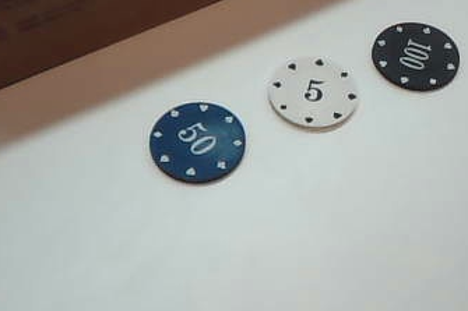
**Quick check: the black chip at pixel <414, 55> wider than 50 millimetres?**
No.

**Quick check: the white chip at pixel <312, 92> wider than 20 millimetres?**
Yes.

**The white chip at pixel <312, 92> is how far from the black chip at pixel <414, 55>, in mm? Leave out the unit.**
52

